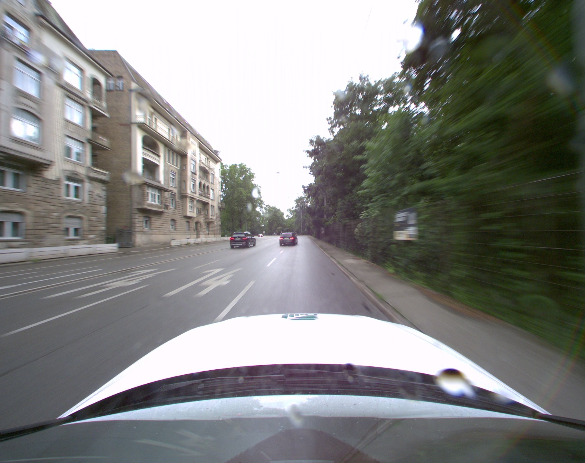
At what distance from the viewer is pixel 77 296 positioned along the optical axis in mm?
5323

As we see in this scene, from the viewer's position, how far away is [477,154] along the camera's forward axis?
15.4 feet

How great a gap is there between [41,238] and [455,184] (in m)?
25.5

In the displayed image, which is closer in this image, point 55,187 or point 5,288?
point 5,288

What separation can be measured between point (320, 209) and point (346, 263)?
89.0 ft

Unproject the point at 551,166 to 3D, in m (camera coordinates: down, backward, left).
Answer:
(-0.97, -3.36, -3.91)

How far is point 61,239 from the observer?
17.9m

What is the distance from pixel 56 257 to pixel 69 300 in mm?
15119

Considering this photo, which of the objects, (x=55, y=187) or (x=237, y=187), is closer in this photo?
(x=55, y=187)

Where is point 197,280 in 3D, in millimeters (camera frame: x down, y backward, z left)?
(1583, -7021, 3172)

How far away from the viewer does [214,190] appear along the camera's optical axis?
47.1m

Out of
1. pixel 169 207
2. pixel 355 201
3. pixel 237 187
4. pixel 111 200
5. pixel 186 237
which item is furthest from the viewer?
pixel 237 187

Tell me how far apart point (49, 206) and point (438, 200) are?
25.6m

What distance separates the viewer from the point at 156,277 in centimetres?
771

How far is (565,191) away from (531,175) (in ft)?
2.49

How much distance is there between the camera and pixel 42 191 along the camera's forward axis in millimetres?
16703

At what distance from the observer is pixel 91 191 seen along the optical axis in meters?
20.4

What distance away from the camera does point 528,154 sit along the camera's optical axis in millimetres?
3377

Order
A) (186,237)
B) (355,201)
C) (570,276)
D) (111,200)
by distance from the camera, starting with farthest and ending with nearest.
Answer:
1. (186,237)
2. (111,200)
3. (355,201)
4. (570,276)

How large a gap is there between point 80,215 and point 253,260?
18.7 metres

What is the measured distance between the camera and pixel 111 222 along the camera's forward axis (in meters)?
26.0

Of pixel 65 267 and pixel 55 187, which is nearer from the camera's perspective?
pixel 65 267

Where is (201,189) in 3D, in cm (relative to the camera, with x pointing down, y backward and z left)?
(-755, -4091, 1772)
